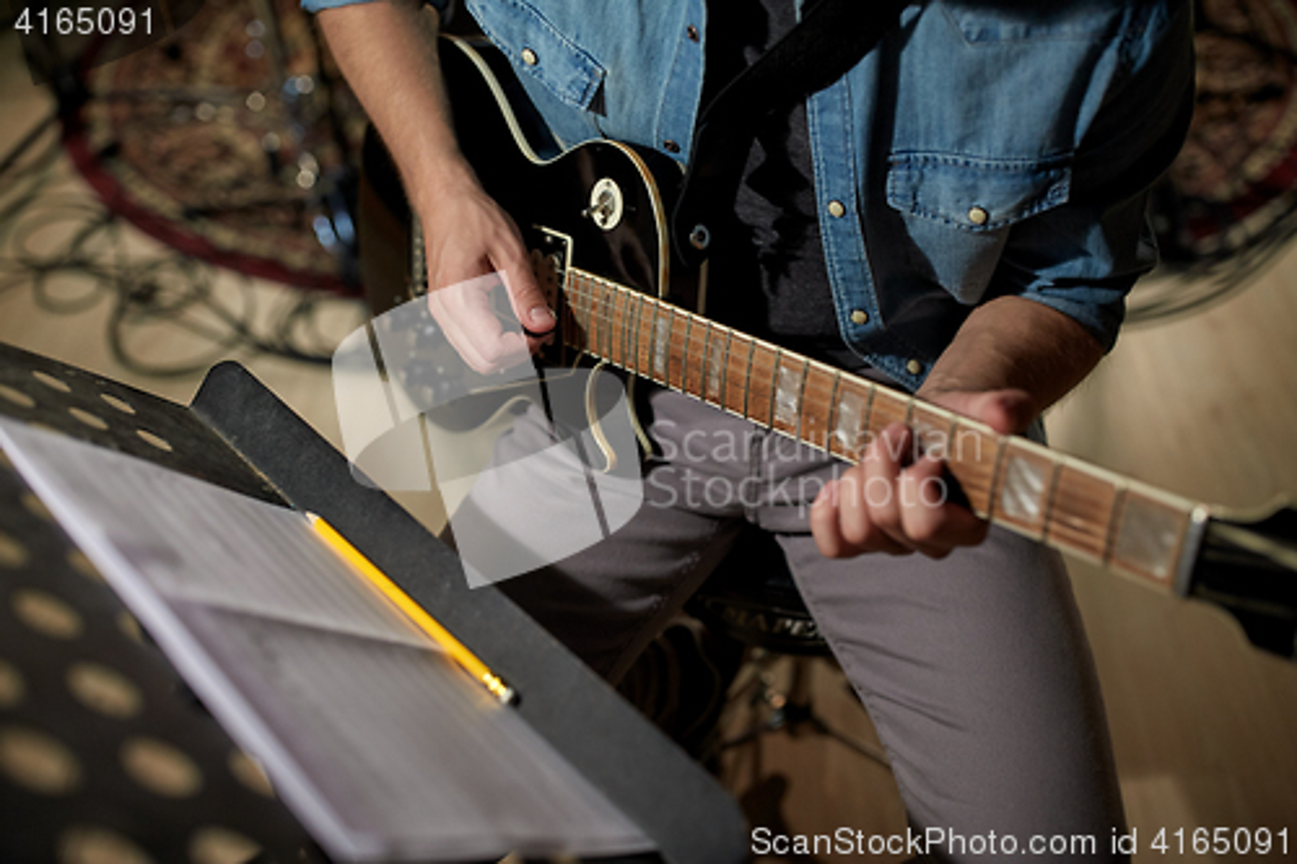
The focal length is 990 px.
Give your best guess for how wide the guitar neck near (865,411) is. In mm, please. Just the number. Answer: 46
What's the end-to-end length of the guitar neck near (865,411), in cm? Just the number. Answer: 42.0
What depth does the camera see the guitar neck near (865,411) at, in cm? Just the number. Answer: 61.8
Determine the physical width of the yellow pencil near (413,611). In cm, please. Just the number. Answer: 0.7
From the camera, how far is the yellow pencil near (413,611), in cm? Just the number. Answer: 50.9
